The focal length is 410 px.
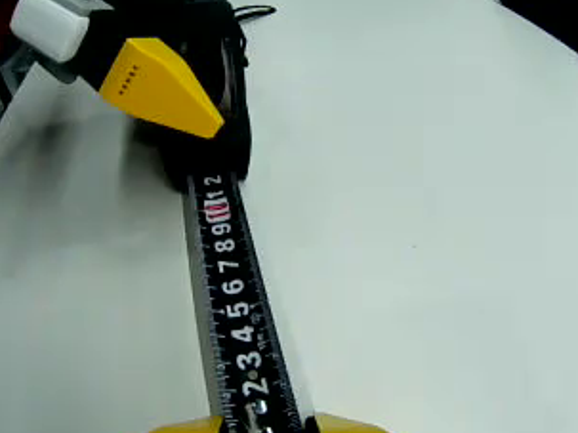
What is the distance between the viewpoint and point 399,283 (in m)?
0.16

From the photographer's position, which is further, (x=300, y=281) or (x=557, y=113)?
(x=557, y=113)

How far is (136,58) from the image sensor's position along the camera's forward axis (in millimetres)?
132

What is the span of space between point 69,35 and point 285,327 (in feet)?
0.44

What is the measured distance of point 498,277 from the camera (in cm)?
16.4

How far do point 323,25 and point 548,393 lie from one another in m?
0.33

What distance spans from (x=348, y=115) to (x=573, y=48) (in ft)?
1.19

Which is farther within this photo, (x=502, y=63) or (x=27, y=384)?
(x=502, y=63)

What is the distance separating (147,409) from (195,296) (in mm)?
47

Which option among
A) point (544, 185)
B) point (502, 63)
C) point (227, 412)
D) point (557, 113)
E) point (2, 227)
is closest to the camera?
point (227, 412)

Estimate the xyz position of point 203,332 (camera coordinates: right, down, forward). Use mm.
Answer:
(-30, 41, 137)

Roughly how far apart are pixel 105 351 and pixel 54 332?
2.6cm

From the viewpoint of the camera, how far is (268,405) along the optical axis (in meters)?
0.12

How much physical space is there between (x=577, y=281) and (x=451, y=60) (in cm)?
21.6

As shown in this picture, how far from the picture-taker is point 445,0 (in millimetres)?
426

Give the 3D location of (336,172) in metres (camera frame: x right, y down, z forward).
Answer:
(0.024, -0.022, 0.205)

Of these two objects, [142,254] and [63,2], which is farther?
[142,254]

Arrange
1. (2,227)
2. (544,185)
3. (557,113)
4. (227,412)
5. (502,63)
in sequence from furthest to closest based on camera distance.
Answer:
1. (502,63)
2. (557,113)
3. (544,185)
4. (2,227)
5. (227,412)

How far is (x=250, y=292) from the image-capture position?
5.50 inches

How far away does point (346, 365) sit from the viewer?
13.7 centimetres

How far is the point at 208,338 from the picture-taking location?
0.13 metres

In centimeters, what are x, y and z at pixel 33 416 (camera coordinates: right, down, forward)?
(-9.4, 7.5, 11.5)

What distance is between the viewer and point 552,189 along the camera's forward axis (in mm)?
204
